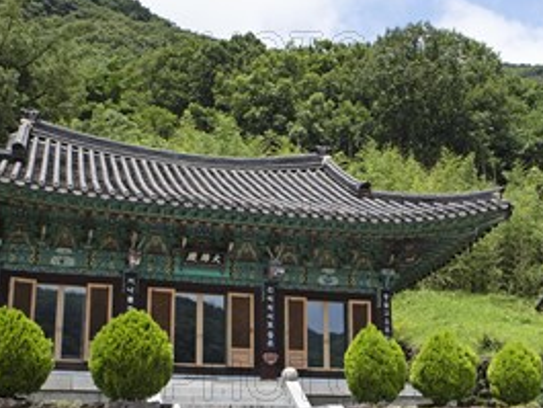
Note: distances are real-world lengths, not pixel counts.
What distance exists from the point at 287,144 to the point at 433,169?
8.48 metres

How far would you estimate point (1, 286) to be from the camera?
16645 millimetres

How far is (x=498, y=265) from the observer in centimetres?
3879

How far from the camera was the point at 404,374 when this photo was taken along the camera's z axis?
14247 millimetres

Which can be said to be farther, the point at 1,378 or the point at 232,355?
the point at 232,355

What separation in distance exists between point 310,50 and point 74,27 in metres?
21.0

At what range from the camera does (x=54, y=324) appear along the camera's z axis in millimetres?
16900

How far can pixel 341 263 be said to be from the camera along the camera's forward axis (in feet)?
60.9

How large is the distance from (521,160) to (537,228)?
16204 mm

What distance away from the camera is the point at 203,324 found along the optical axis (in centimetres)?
1773

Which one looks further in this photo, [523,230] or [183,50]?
[183,50]

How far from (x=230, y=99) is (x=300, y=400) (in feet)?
134

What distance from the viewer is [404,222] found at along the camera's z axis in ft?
56.1

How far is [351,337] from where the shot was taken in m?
18.3

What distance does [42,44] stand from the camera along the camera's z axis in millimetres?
32366

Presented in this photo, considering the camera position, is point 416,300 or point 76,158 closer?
point 76,158

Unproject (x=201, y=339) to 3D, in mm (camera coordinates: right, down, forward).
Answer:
(-1464, 2874, 17663)

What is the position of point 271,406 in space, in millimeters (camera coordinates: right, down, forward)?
(-2, 3455, 13977)

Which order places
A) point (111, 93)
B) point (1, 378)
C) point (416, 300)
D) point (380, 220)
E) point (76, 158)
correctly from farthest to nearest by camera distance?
point (111, 93), point (416, 300), point (76, 158), point (380, 220), point (1, 378)

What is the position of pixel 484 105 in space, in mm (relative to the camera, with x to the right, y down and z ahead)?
(14505, -6714, 55844)

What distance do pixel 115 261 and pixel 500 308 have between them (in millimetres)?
20836

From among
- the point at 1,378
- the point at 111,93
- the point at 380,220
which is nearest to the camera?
the point at 1,378

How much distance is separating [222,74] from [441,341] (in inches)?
1713
